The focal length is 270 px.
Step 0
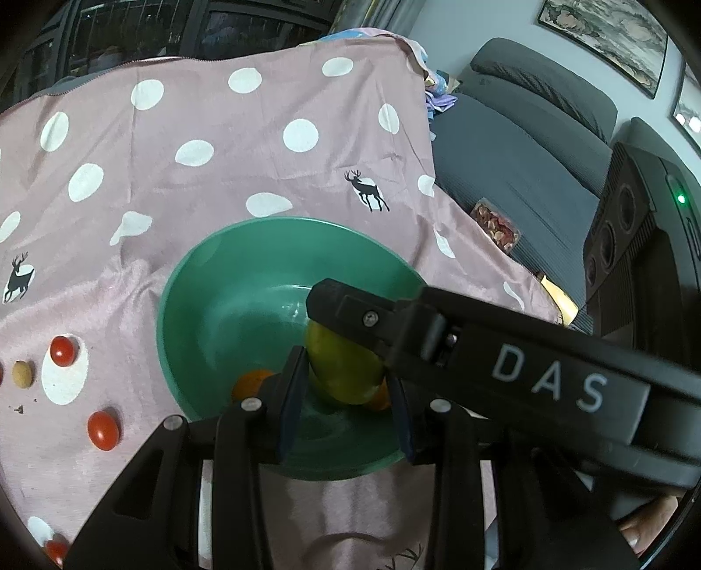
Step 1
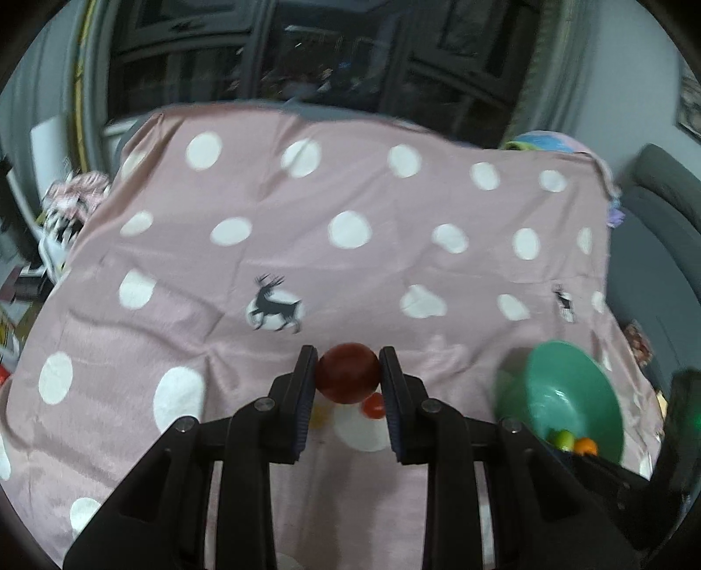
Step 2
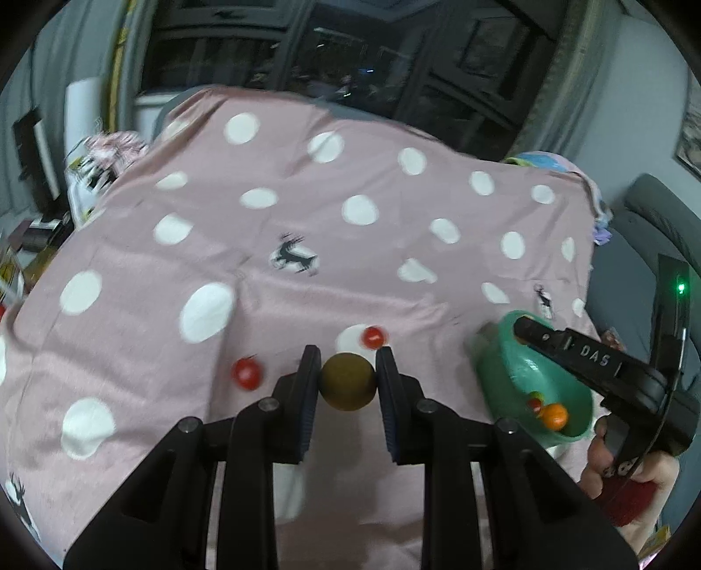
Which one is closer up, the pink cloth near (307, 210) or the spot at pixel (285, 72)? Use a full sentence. Of the spot at pixel (285, 72) and the pink cloth near (307, 210), the one nearer the lens is the pink cloth near (307, 210).
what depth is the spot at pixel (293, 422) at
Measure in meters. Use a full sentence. The camera depth at the spot at pixel (293, 422) is 0.074 meters.
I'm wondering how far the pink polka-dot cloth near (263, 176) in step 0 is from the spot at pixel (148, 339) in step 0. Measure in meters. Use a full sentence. As the crow flies, the spot at pixel (148, 339) in step 0 to the pink polka-dot cloth near (263, 176) in step 0 is 0.328 meters.
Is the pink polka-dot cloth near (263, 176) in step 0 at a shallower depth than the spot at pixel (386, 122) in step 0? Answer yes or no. Yes.
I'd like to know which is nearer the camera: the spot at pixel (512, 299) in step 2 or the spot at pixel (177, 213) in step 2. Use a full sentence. Measured from the camera, the closer of the spot at pixel (512, 299) in step 2 and the spot at pixel (177, 213) in step 2 is the spot at pixel (177, 213) in step 2.
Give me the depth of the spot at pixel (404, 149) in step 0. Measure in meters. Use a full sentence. The distance between the camera and the spot at pixel (404, 149) in step 0 comes out to 0.514 meters.
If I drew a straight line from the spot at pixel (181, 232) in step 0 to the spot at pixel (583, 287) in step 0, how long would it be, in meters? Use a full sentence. Going straight from the spot at pixel (181, 232) in step 0 to the spot at pixel (583, 287) in step 0 covers 0.784 meters.
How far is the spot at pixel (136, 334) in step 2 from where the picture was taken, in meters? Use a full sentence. The distance between the lens and the spot at pixel (136, 334) in step 2 is 0.211 meters.
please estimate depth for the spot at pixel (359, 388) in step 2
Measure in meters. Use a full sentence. The depth of the spot at pixel (359, 388) in step 2 is 0.109 meters.
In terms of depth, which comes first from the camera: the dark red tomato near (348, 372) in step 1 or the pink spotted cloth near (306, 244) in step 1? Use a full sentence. Of the dark red tomato near (348, 372) in step 1 and the pink spotted cloth near (306, 244) in step 1, the one in front from the camera's view is the dark red tomato.
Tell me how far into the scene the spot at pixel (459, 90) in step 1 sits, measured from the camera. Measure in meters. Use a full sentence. Along the camera's viewing axis, the spot at pixel (459, 90) in step 1 is 0.920 meters out.
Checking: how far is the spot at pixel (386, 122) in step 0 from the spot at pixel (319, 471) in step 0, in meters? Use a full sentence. distance from the spot at pixel (386, 122) in step 0 to the spot at pixel (319, 471) in step 0 is roughly 0.565 meters
